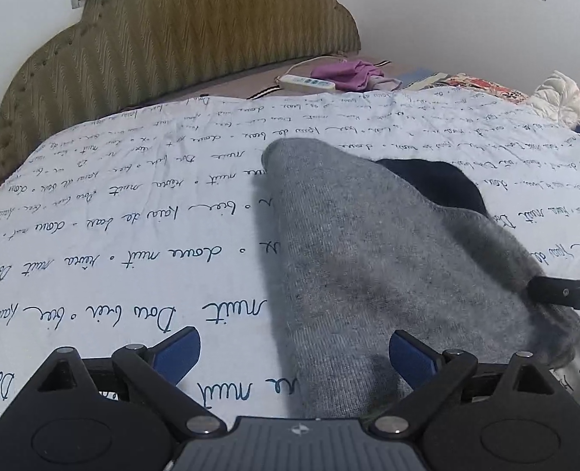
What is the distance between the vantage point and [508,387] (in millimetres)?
64

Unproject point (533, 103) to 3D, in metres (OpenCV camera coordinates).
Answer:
(0.674, -0.384, 0.655)

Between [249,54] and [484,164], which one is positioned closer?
[484,164]

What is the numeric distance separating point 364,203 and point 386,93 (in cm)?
55.4

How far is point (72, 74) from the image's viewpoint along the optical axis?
0.667m

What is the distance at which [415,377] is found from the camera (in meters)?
0.105

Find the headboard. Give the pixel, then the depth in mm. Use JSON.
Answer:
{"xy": [182, 32], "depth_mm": 900}

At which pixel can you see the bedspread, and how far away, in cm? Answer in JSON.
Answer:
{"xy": [130, 226], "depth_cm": 31.0}

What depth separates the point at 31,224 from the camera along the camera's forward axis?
0.318 m

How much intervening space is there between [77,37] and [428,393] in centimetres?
103.5

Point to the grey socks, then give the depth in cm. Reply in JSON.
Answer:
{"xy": [371, 243], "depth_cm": 22.2}

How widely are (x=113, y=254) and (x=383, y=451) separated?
0.293 meters

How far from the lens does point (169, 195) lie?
353 mm

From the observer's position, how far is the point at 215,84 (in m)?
1.095

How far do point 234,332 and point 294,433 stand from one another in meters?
0.159

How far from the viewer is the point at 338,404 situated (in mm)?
148

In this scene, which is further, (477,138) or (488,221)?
(477,138)

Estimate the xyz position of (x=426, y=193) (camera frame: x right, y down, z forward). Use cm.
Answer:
(12.7, -4.0, 28.3)

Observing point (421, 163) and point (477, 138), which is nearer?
point (421, 163)

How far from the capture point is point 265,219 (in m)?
0.307
